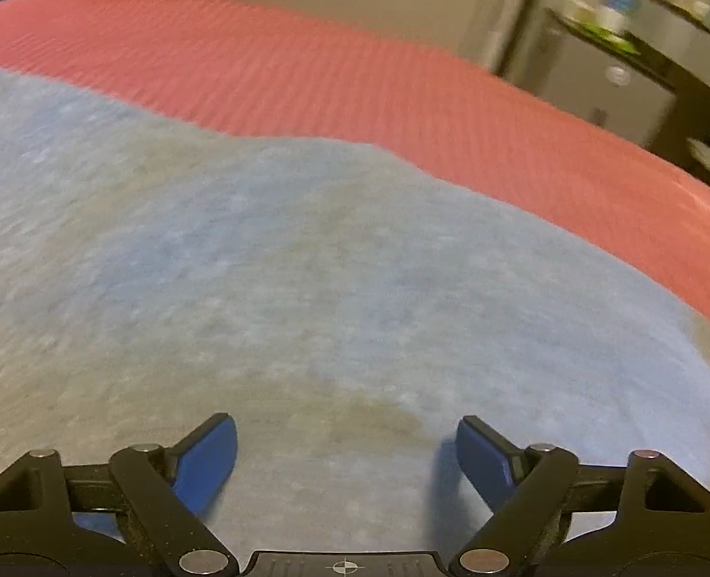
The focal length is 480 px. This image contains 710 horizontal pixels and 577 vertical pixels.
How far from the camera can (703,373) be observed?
0.687 ft

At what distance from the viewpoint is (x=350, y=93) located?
1.227 ft

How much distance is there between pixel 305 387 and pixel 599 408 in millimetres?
121

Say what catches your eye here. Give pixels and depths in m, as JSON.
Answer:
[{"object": "red ribbed bedspread", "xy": [341, 74], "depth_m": 0.398}, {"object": "grey pants", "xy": [214, 244], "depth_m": 0.194}]

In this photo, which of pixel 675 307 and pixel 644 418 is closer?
pixel 644 418

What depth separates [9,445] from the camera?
0.119m

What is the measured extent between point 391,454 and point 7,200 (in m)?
0.211

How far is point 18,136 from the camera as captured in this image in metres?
0.206

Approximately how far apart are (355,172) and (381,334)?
0.295ft

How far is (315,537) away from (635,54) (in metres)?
1.650

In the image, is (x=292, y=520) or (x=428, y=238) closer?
(x=292, y=520)

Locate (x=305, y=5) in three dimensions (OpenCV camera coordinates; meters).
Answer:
(-0.188, -1.094, 1.591)

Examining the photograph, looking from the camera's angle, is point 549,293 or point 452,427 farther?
point 549,293

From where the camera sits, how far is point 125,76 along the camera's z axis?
1.032 ft

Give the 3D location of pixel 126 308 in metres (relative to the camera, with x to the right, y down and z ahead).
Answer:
(-0.087, 0.007, 0.166)

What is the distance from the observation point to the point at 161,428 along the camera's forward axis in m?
0.143

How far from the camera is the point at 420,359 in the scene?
7.16 inches

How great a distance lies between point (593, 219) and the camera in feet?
1.106
